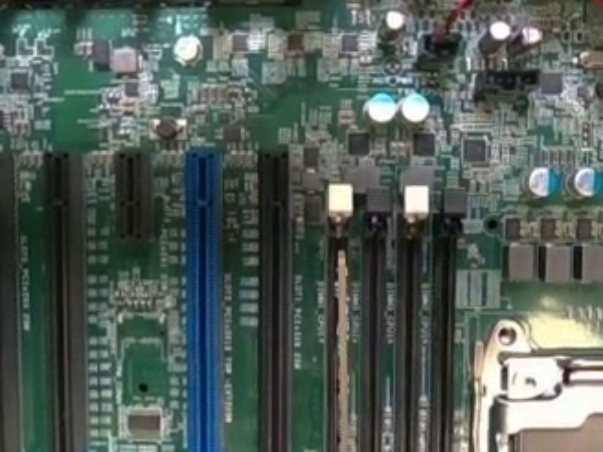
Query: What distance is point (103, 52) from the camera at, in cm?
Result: The depth is 21.1 centimeters.
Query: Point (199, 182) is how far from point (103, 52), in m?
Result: Close to 0.048 meters.
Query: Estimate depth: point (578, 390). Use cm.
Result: About 20.8 centimeters from the camera.
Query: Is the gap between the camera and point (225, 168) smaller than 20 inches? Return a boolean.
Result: true
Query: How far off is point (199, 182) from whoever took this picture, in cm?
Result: Depth: 20.6 centimeters.
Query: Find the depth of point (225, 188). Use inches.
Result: Point (225, 188) sits about 8.4 inches away.
